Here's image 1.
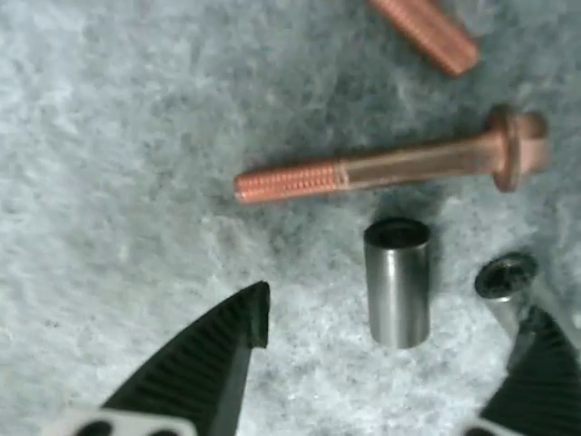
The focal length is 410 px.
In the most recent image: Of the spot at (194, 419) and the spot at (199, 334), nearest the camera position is the spot at (194, 419).
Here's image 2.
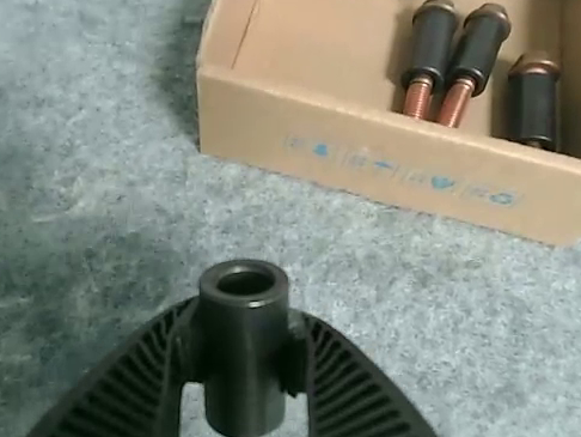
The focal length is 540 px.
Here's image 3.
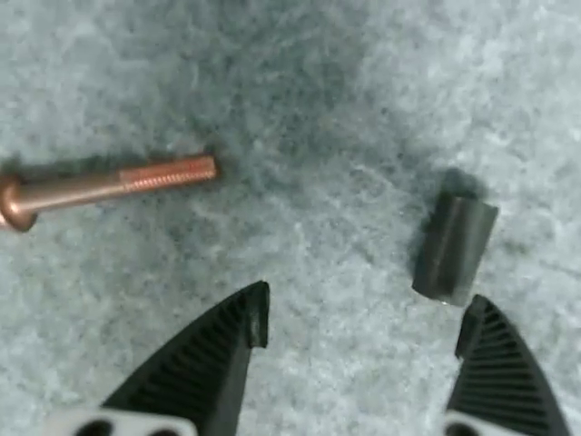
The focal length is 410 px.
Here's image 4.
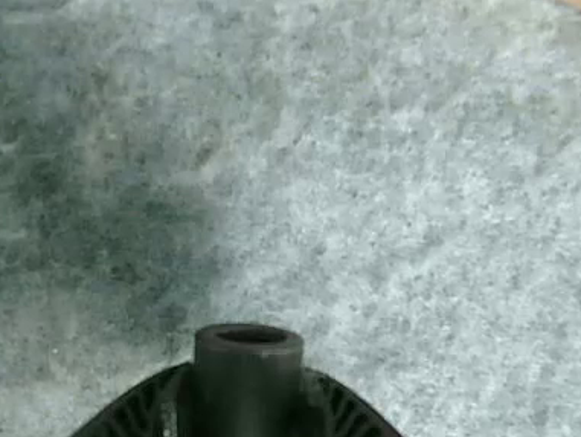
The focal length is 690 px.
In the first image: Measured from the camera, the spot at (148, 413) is 3.0 inches away.
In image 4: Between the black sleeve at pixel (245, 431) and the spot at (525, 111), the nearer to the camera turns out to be the black sleeve at pixel (245, 431).
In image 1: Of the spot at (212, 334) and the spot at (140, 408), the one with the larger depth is the spot at (212, 334).
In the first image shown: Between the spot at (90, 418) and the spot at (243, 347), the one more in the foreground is the spot at (90, 418).
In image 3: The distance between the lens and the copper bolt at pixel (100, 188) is 5.4 inches.
